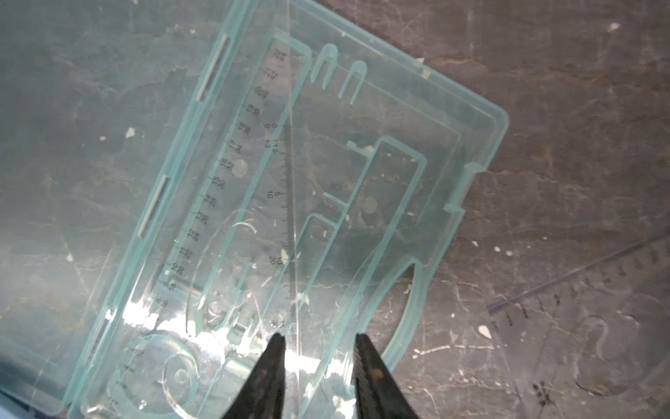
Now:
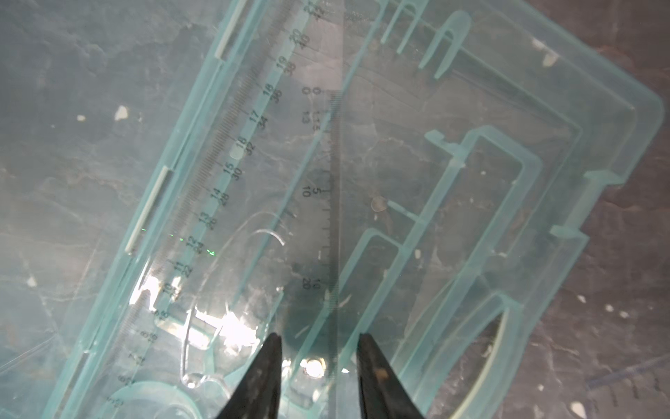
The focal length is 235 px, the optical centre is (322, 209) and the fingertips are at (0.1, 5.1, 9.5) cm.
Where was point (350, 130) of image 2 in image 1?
[295, 145]
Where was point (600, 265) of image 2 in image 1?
[485, 217]
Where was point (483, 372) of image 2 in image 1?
[406, 307]
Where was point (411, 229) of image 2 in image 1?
[342, 202]
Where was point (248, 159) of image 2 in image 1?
[229, 173]
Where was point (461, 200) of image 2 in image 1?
[375, 175]
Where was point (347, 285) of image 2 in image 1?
[300, 256]
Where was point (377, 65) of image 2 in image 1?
[310, 98]
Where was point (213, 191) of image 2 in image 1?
[205, 197]
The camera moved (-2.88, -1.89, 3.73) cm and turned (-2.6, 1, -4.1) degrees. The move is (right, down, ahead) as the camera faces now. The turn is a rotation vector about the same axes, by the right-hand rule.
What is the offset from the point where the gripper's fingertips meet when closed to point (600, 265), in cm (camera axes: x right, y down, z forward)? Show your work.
Same point in image 1: (485, 217)
Lens distortion: small
Corrected for the turn = (485, 217) rotated by (2.6, -1, 4.1) degrees = (478, 218)
Disparity in x = 478 − 600 = -122 px
Pixels from centre = 478 − 322 = 156 px
Depth = (focal length × move right − pixels from centre × move ahead) ÷ disparity = (235 × (-2.88) − 156 × 3.73) ÷ (-122) = (-676.8 − 581.88) ÷ (-122) = -1258.68 ÷ (-122) = 10.3 cm
Right of the camera ≈ 12.2 cm
Down from the camera ≈ 2.3 cm
From the fingertips = (right, down, depth) − fingertips = (12.2, 2.3, 10.3) − (0.1, 5.1, 9.5) = (12.1, -2.8, 0.8) cm
Would closing now pinch that exact spot? no
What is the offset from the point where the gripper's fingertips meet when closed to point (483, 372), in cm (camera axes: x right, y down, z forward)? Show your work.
Same point in image 1: (406, 307)
Lens distortion: small
Corrected for the turn = (406, 307) rotated by (2.6, -1, 4.1) degrees = (393, 300)
Disparity in x = 393 − 483 = -90 px
Pixels from centre = 393 − 322 = 71 px
Depth = (focal length × move right − pixels from centre × move ahead) ÷ disparity = (235 × (-2.88) − 71 × 3.73) ÷ (-90) = (-676.8 − 264.83) ÷ (-90) = -941.63 ÷ (-90) = 10.5 cm
Right of the camera ≈ 7.2 cm
Down from the camera ≈ 6.8 cm
From the fingertips = (right, down, depth) − fingertips = (7.2, 6.8, 10.5) − (0.1, 5.1, 9.5) = (7.1, 1.7, 1.0) cm
Would closing now pinch that exact spot? no
